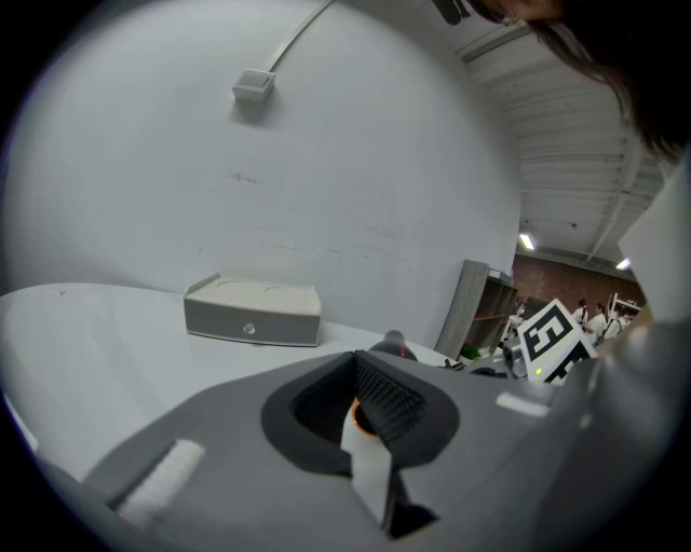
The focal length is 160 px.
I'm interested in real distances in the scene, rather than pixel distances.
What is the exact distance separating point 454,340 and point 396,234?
60.6 centimetres

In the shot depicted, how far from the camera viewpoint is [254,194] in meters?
0.340

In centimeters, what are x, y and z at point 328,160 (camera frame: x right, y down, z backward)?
(-5.3, -30.8, -38.5)

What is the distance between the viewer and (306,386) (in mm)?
63

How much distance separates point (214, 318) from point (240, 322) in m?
0.045

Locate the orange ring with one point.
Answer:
[365, 418]

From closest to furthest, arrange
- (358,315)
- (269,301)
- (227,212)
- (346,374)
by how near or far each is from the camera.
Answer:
(346,374) → (269,301) → (227,212) → (358,315)

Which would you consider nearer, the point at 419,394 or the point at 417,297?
the point at 419,394

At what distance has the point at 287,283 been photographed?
0.420 m

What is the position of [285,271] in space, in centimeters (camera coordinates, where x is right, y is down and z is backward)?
(-16.5, -0.7, -41.1)

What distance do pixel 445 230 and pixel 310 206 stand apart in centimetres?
54.9

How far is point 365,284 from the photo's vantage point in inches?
20.25

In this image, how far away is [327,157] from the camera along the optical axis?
15.07 inches

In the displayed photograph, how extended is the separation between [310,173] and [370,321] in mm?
503

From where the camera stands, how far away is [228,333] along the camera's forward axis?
0.229 metres

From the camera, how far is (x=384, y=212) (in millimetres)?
486

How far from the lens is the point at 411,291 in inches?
23.84

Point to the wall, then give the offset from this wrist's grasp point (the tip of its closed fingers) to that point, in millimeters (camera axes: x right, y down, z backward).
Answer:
[254, 232], offset (-239, -156, -250)

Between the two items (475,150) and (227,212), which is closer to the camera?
(227,212)
